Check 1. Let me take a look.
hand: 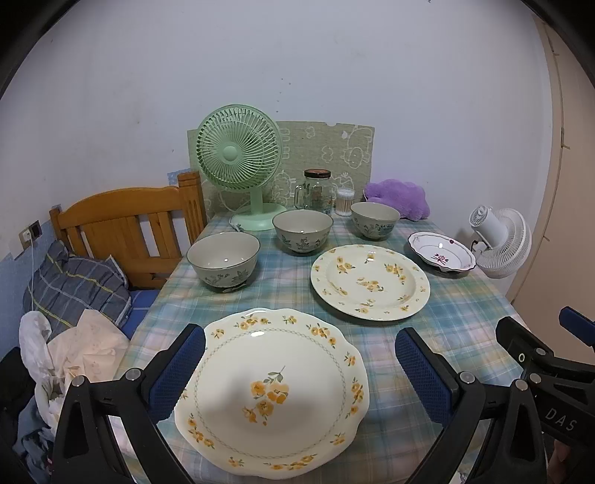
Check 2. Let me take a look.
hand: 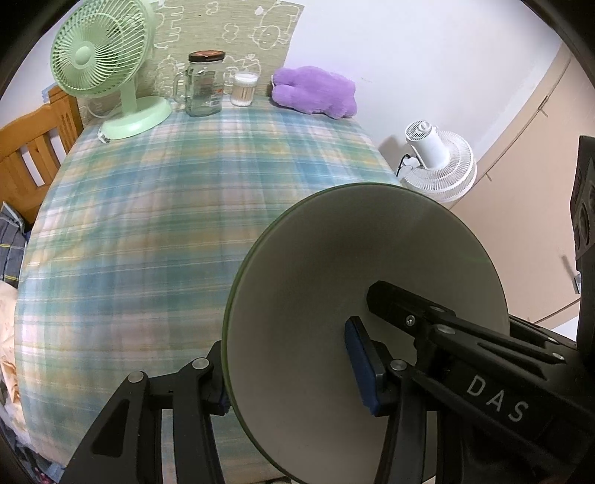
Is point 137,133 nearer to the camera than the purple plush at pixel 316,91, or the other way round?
Comparing the purple plush at pixel 316,91 and point 137,133, the smaller distance from the camera belongs to point 137,133.
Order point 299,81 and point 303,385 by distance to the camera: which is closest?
Checking point 299,81 against point 303,385, the one with less depth is point 303,385.
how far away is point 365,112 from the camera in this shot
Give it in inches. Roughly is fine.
Point 365,112 is at a depth of 23 inches.
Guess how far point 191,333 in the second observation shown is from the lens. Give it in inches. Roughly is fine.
The picture puts point 191,333 in the second observation shown at a depth of 8 inches.
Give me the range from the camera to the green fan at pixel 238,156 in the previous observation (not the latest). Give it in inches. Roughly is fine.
The depth of the green fan at pixel 238,156 in the previous observation (not the latest) is 17 inches.
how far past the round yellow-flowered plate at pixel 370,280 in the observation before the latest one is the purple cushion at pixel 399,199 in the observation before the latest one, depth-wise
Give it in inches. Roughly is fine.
The purple cushion at pixel 399,199 in the observation before the latest one is more remote from the camera than the round yellow-flowered plate at pixel 370,280 in the observation before the latest one by 9 inches.
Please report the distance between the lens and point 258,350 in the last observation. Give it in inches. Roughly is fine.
Judging by eye, point 258,350 in the last observation is 3 inches from the camera.
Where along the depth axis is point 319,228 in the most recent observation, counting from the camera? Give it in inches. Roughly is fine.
The distance from the camera to point 319,228 in the most recent observation comes out to 4 inches.
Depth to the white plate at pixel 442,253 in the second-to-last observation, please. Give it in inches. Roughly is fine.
The white plate at pixel 442,253 in the second-to-last observation appears at a camera distance of 19 inches.
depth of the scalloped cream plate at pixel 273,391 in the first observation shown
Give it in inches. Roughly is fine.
The picture puts the scalloped cream plate at pixel 273,391 in the first observation shown at a depth of 9 inches.
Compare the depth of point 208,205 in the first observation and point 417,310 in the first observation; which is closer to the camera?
Point 208,205 in the first observation and point 417,310 in the first observation differ in depth, and the closer of them is point 417,310 in the first observation.
